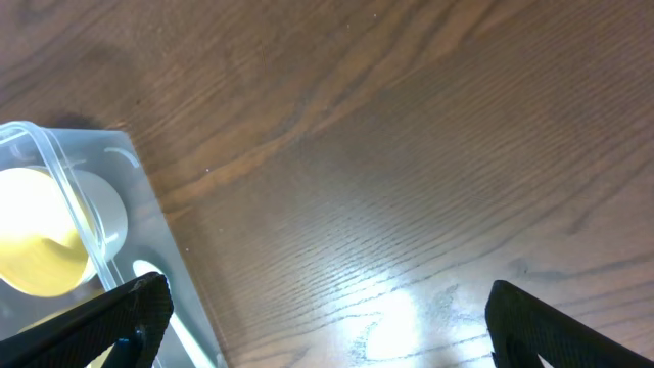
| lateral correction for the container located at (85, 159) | Left |
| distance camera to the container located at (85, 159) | 11.3 inches |
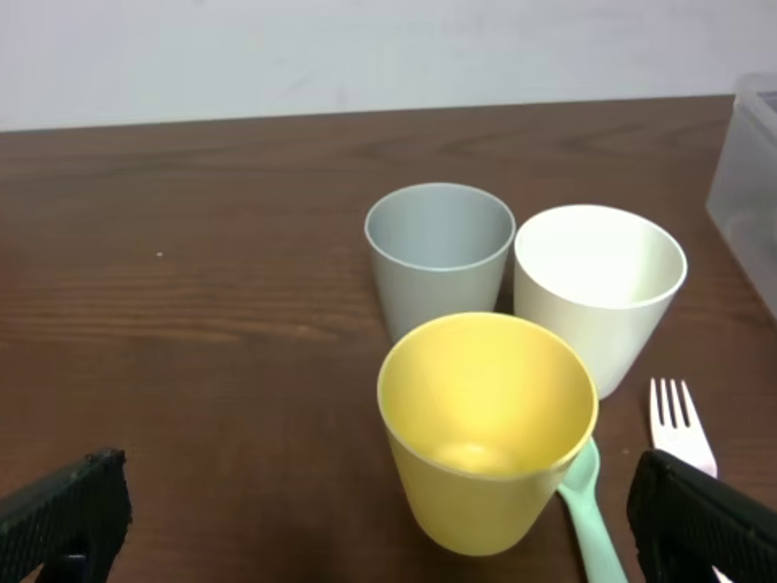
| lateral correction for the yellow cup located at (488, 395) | Right |
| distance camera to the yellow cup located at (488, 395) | 9.4 inches |
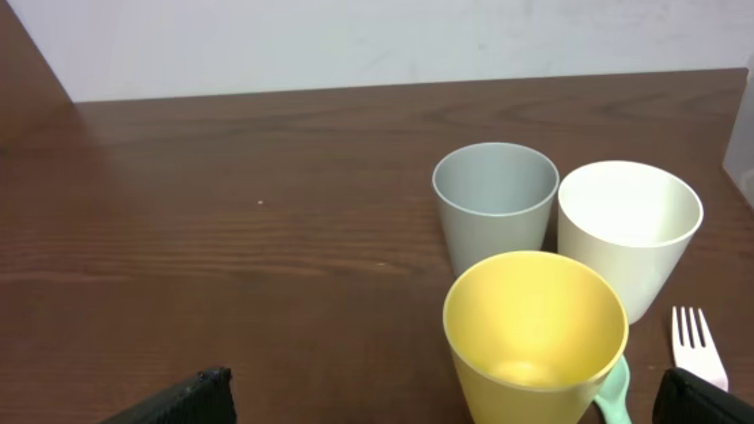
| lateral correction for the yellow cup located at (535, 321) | Right |
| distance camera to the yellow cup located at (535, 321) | 9.4 inches |
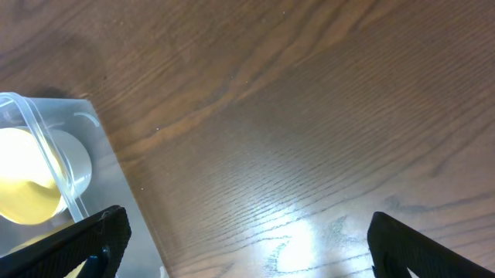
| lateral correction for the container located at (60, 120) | Left |
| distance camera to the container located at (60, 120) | 10.7 inches |
